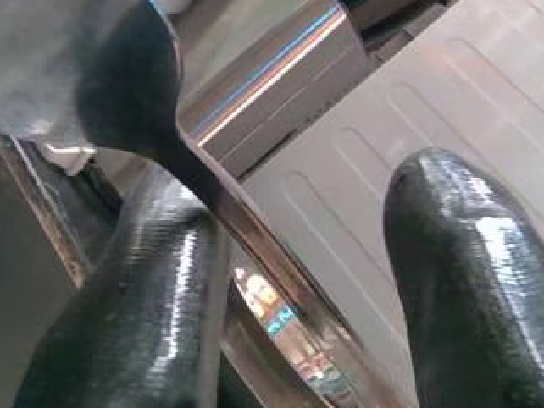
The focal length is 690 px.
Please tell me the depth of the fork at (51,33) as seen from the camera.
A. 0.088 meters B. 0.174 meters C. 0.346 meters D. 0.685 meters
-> A
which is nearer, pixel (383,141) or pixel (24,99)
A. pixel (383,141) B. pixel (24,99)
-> B
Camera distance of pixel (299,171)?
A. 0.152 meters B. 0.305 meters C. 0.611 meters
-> C
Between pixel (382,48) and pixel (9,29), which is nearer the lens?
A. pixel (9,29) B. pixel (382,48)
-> A
